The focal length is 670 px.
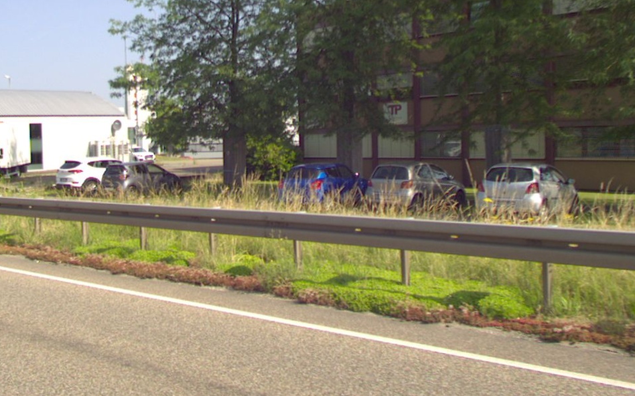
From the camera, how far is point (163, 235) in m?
10.4

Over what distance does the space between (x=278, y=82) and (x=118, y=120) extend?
30.3 meters

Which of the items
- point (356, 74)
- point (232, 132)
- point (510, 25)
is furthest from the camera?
point (232, 132)

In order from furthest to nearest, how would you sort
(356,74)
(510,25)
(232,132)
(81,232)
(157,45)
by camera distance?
(157,45) > (232,132) > (356,74) > (510,25) > (81,232)

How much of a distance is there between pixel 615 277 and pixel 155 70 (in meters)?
23.8

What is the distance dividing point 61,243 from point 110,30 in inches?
715

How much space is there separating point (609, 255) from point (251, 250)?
4.65m

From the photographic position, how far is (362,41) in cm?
2543

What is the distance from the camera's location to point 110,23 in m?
26.6

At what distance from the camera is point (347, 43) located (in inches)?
954

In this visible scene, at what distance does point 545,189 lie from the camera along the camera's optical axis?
17629 mm

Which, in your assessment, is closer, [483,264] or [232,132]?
[483,264]

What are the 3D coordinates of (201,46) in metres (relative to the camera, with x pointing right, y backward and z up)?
(-5.42, -30.70, 6.92)

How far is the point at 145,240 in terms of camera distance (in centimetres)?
989

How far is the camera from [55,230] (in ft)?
36.7

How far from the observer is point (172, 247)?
31.2 feet

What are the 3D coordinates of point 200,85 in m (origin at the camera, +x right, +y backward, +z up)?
(-4.83, -27.05, 4.49)

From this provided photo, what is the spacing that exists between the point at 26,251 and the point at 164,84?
64.7 feet

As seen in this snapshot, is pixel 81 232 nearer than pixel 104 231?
Yes

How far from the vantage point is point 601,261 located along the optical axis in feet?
18.9

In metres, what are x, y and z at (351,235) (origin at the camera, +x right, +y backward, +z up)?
(0.32, -6.95, -0.36)

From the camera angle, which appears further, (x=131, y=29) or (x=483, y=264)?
(x=131, y=29)

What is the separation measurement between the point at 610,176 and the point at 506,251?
25.6 m
